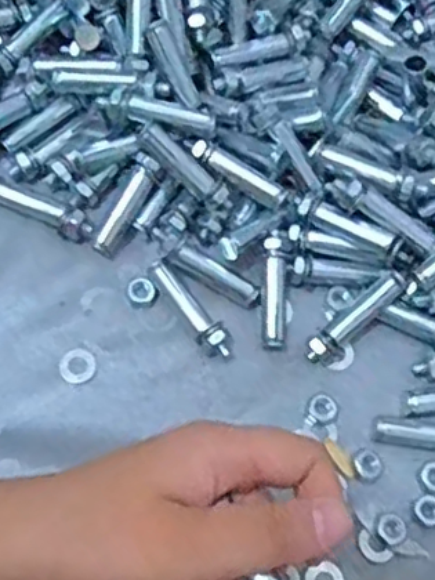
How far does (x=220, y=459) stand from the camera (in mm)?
255

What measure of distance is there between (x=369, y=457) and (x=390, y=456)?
0.035ft

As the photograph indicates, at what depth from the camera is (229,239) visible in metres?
0.364

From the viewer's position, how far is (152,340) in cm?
36.4

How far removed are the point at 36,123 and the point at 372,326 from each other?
190mm

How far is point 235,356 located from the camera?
0.363 metres

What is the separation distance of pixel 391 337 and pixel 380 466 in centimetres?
6.1

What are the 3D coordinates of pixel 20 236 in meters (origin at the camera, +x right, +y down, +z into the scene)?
(-0.094, -0.025, 0.374)

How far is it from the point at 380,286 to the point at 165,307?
9.9 centimetres

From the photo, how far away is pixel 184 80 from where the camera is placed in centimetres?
38.9

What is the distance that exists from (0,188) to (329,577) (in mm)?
232

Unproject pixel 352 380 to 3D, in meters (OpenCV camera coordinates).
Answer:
(0.062, 0.042, 0.367)

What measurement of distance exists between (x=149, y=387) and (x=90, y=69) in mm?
155

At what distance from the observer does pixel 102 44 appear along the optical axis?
392mm

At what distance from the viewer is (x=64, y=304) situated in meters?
0.366

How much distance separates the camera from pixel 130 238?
1.232ft

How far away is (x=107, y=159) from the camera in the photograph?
0.374m

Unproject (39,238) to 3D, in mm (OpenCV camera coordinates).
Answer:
(-85, -24, 374)
